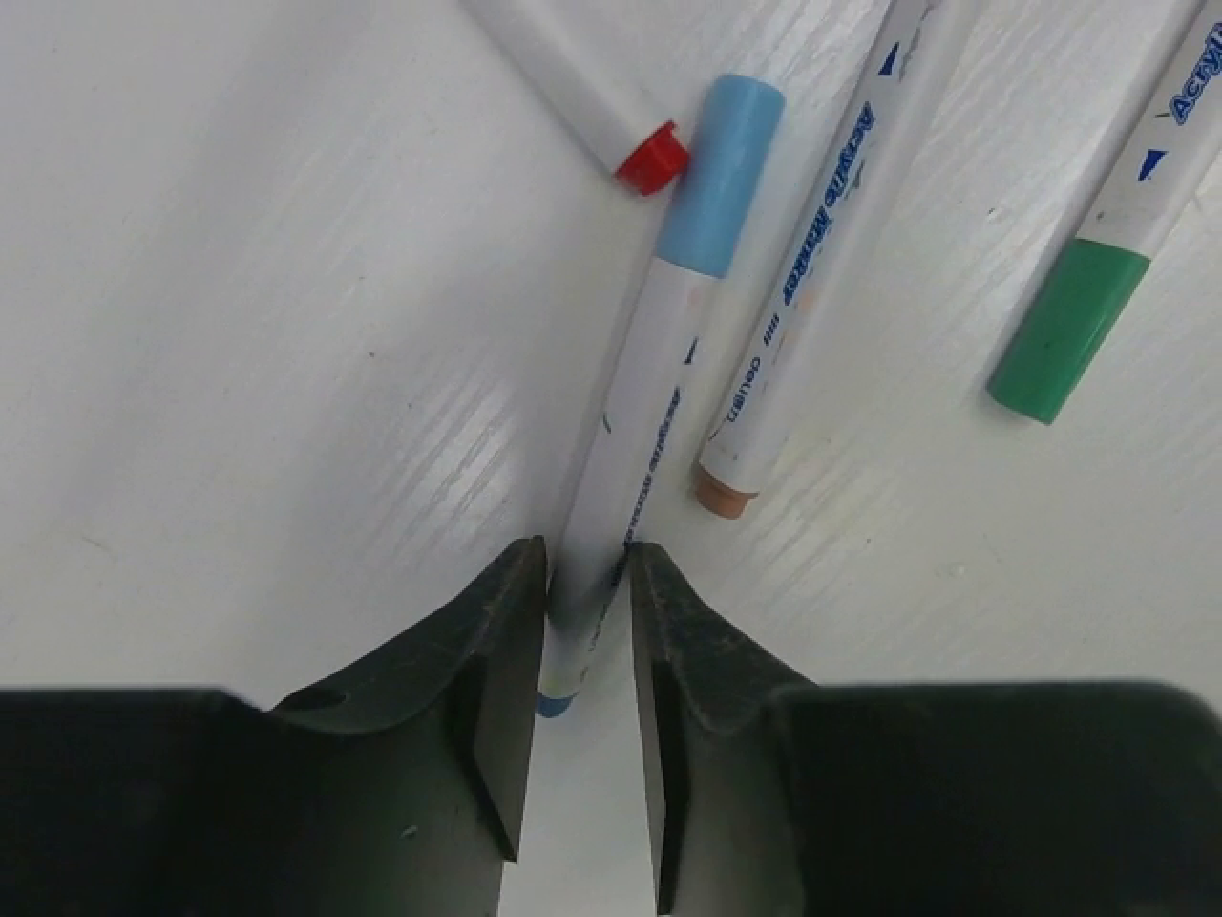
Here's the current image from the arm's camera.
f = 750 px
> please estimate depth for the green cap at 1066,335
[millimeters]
126 millimeters from the camera.
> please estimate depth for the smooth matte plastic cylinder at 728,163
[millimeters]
118 millimeters from the camera.
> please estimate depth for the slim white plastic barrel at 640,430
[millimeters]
135 millimeters from the camera.
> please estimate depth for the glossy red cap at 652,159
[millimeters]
119 millimeters from the camera.
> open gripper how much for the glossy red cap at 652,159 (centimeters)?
About 1.0 centimeters, judging by the image.
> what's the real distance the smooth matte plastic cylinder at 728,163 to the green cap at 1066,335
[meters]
About 0.064 meters, straight-line.
